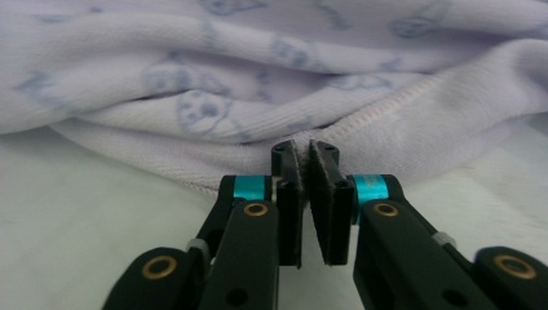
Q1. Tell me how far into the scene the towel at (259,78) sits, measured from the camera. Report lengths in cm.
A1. 10.5 cm

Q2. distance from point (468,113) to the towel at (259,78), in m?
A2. 0.082 m

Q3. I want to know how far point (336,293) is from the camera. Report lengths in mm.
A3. 97 mm

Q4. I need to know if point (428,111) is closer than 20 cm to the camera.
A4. yes

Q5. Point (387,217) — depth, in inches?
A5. 2.6 in

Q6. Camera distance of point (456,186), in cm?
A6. 11.4 cm

